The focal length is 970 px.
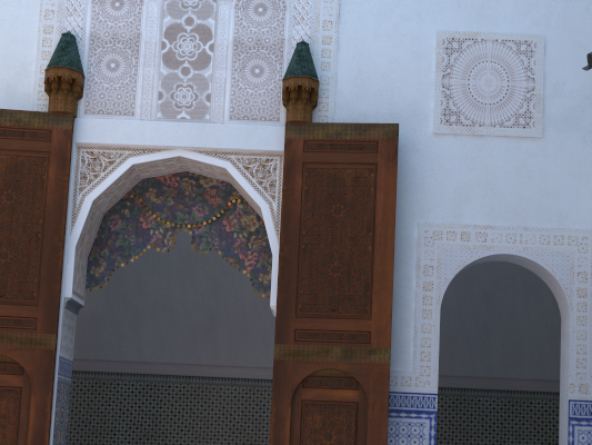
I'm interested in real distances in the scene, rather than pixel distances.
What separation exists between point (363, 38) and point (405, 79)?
311 mm

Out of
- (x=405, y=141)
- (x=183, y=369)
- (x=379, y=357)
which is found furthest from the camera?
(x=183, y=369)

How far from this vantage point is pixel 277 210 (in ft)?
16.5

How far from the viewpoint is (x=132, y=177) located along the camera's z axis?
17.2 ft

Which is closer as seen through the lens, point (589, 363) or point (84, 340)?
point (589, 363)

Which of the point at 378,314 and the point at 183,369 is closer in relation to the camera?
the point at 378,314

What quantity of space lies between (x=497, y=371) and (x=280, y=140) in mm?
2918

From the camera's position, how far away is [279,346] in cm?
476

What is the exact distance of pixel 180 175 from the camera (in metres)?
5.35

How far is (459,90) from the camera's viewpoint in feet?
16.8

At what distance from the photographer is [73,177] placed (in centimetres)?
508

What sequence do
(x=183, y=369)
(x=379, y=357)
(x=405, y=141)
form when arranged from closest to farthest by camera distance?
(x=379, y=357), (x=405, y=141), (x=183, y=369)

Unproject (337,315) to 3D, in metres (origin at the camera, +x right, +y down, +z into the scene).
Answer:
(0.20, 0.46, 4.77)

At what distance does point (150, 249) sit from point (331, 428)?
3.06 meters

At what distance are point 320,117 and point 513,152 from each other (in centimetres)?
101

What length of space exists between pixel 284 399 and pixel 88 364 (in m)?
2.86

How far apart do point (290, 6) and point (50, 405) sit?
7.85ft

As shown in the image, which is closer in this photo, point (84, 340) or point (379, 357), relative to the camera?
point (379, 357)

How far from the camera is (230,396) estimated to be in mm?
7046

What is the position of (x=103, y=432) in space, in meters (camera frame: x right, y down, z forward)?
(-1.41, 1.53, 7.01)

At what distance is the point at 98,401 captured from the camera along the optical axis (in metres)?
7.06

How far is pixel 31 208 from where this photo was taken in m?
4.95

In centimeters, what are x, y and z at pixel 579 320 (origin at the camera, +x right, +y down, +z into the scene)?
(142, 49, 483)
